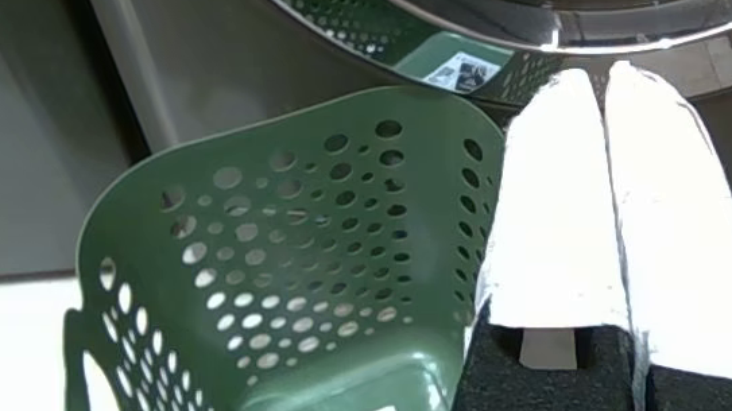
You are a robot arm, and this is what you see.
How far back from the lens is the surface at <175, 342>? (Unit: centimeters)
66.2 centimeters from the camera.
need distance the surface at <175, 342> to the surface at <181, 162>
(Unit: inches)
Just about 5.5 inches.
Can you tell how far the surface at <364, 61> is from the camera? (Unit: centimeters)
About 59.0 centimeters from the camera.
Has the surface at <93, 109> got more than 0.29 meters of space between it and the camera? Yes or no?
yes
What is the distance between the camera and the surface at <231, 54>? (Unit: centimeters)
About 61.6 centimeters.
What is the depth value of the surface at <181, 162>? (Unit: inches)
Its depth is about 23.6 inches.
